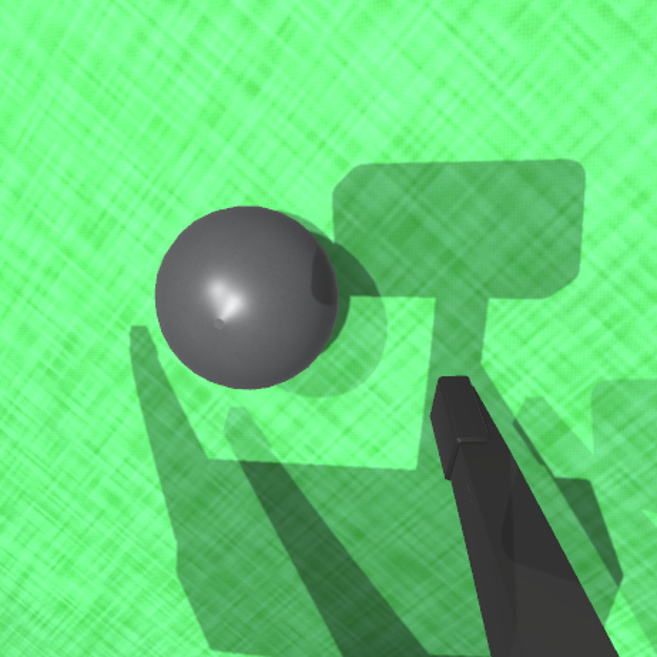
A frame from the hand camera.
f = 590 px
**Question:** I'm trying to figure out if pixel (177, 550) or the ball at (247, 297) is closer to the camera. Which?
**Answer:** The ball at (247, 297).

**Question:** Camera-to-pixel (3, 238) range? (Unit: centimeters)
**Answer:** 19.0 centimeters.

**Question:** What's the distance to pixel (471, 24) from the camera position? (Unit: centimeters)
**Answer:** 15.3 centimeters.

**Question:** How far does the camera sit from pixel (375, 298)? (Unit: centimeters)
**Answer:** 17.7 centimeters.

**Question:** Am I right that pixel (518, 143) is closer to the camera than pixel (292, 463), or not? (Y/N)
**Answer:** Y.

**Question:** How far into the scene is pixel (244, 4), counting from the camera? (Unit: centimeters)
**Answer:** 16.0 centimeters.

